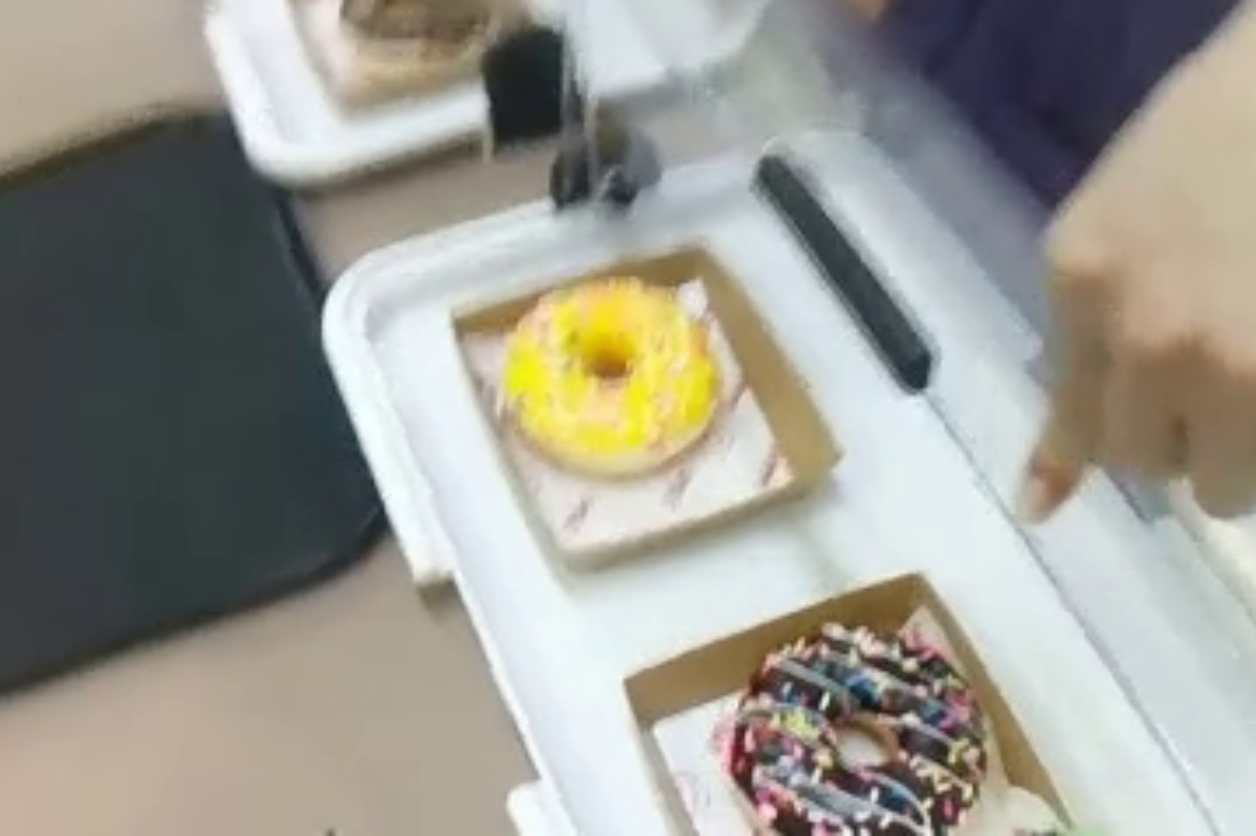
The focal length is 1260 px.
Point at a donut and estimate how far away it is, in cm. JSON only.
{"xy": [883, 809], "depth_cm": 41.7}
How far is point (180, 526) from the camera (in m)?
0.53
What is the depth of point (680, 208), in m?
0.63
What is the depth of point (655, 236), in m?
0.62
